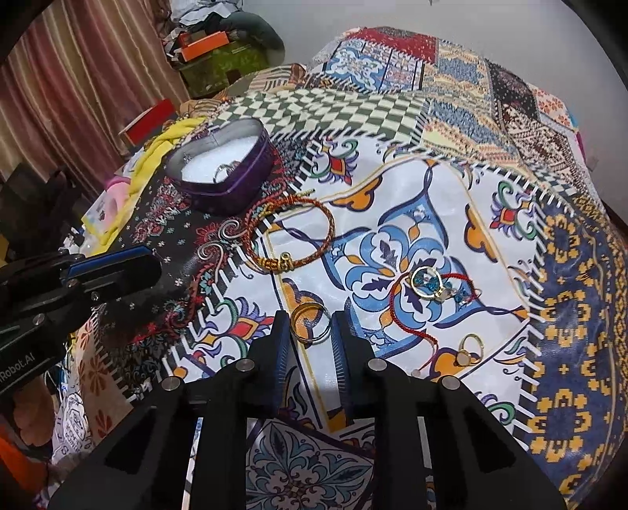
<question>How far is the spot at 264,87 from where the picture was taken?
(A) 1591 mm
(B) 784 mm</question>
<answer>(B)</answer>
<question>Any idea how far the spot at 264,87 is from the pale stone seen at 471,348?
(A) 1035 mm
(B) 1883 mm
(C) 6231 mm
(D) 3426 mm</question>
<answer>(A)</answer>
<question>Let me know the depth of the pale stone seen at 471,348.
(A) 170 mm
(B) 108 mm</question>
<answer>(B)</answer>
